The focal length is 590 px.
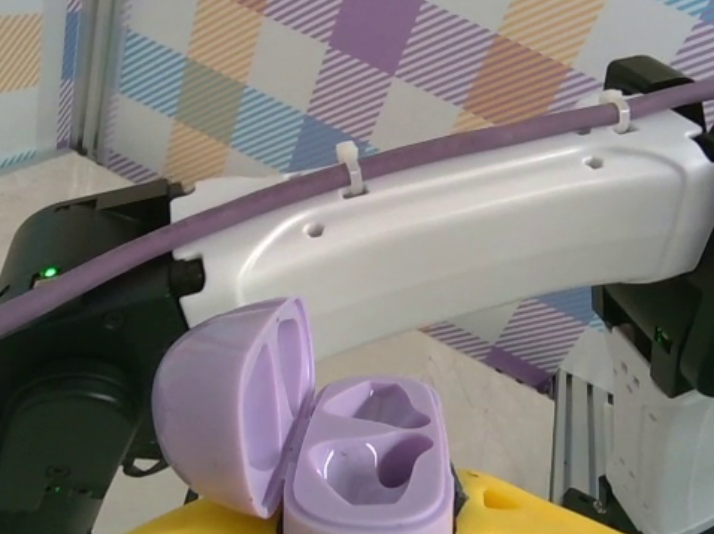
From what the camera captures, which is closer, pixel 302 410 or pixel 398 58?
pixel 302 410

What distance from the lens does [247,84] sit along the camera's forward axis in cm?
76.1

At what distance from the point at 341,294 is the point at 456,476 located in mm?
106

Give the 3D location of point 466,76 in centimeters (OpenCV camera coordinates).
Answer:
(12.5, -21.6, 67.0)

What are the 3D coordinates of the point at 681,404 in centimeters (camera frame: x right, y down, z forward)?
(16.0, 6.8, 28.3)

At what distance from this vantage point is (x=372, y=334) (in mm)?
199

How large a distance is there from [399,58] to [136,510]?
0.539 meters

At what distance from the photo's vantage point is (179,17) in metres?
0.752

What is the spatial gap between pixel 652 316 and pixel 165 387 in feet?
0.771

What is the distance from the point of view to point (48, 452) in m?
0.163

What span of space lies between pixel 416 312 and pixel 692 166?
0.100m

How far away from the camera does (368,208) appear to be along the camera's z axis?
0.180 metres

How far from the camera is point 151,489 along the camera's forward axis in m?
0.433

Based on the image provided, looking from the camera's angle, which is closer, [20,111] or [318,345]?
[318,345]

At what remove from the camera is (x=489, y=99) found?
67.2cm

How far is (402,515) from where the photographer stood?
0.061m

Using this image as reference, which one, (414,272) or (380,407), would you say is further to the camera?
(414,272)

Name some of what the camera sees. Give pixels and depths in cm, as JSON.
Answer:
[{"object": "lilac charging case", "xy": [362, 524], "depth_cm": 6.0}]
